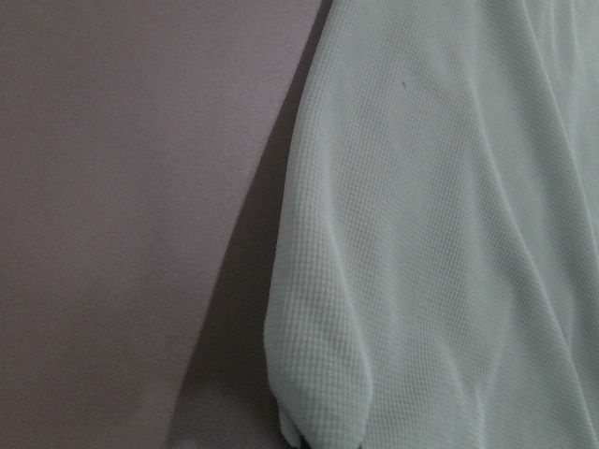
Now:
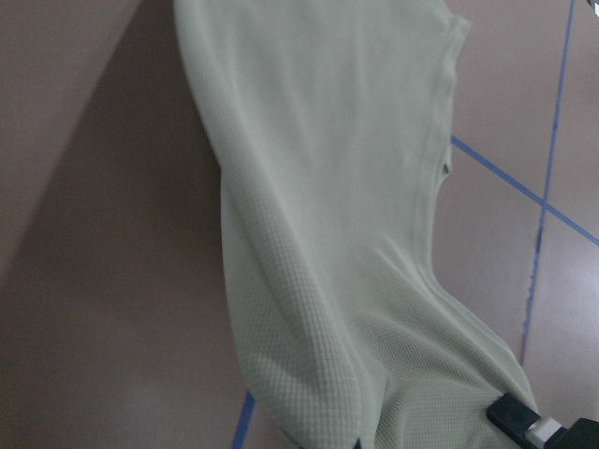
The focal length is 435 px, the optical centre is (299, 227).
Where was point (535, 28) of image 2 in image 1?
out of view
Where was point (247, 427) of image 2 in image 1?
out of view
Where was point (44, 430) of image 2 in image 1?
out of view
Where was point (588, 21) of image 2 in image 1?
out of view
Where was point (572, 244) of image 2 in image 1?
out of view
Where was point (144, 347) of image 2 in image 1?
out of view
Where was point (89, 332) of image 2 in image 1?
out of view
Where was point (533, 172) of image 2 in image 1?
out of view
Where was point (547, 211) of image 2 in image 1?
out of view
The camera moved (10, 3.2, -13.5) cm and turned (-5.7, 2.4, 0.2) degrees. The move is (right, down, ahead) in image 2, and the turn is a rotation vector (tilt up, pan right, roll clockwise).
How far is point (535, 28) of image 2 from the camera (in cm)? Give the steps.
Match in image 1: out of view, so can't triangulate
Depth ~ 64.7 cm
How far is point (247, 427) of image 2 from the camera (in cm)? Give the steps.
Match in image 1: out of view, so can't triangulate
Depth ~ 35.3 cm
